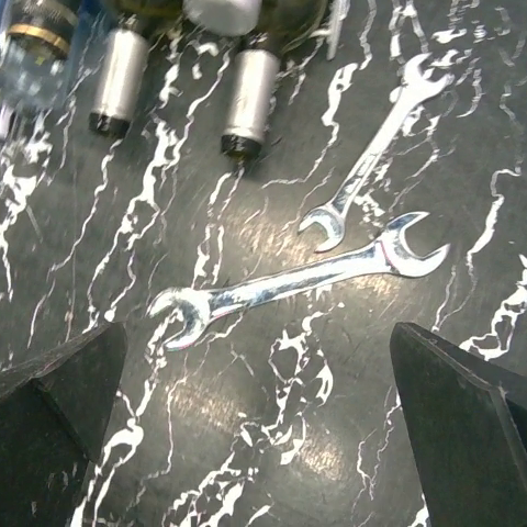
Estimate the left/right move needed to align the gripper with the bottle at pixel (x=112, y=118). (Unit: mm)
97 mm to the left
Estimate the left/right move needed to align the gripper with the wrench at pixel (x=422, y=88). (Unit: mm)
126 mm to the right
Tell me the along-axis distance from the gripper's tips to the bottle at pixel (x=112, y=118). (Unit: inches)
8.0 in
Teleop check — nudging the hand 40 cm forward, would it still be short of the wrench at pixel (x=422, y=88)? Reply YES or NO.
NO
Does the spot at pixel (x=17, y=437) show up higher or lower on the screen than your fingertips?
lower
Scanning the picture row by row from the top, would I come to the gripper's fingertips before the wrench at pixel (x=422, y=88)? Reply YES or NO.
NO
